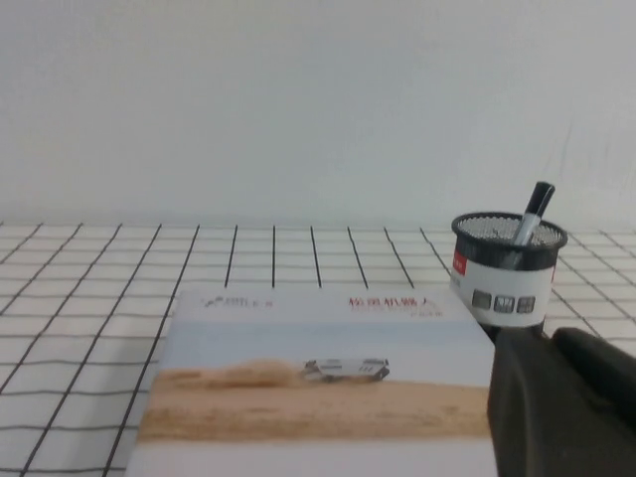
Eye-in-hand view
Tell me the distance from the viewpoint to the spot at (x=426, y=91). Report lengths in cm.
73.5 centimeters.
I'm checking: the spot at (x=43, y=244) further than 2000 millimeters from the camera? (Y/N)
N.
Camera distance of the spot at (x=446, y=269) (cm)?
67.1 centimeters.
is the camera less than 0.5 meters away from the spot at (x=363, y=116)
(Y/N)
N.
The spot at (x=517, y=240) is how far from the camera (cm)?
50.5 centimeters.
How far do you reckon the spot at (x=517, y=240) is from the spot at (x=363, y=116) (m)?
0.305 meters.
